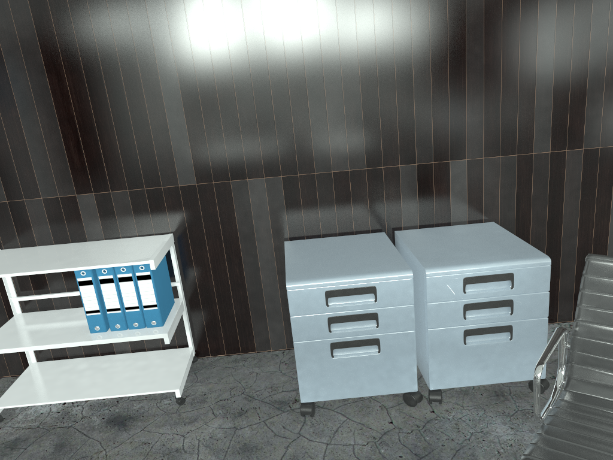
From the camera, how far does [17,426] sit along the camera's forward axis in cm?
225

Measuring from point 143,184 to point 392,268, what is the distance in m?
1.17

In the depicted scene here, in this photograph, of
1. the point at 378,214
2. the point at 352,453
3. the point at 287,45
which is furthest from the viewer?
the point at 378,214

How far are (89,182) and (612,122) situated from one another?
2364 mm

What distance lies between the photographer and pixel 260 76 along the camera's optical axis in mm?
2272

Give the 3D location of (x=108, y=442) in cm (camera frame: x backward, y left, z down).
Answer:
(-209, 78, 84)

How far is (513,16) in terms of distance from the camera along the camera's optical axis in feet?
7.41

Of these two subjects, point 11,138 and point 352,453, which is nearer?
point 352,453

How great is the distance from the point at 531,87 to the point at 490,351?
1.17 meters

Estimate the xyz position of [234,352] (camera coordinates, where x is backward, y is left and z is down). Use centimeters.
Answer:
(-268, 36, 62)

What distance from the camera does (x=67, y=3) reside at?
216 centimetres

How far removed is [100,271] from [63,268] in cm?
14

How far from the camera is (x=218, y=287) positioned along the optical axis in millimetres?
2550

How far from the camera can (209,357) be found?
106 inches

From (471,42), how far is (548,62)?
358 millimetres

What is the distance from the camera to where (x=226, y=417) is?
219 cm

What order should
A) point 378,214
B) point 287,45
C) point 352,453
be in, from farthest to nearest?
point 378,214, point 287,45, point 352,453

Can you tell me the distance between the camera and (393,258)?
210 centimetres

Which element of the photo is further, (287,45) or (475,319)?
(287,45)

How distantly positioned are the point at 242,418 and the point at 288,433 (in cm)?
22

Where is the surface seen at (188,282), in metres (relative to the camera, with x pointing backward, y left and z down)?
(-2.53, 0.56, 0.25)

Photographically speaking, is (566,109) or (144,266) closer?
(144,266)

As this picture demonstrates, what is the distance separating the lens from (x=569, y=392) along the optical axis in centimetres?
153
